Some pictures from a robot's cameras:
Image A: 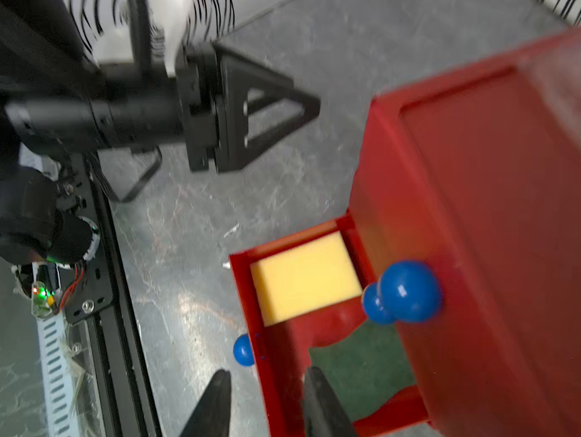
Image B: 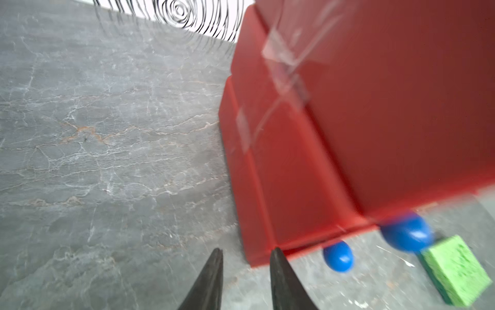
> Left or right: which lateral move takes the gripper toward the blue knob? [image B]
right
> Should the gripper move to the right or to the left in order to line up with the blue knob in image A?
right
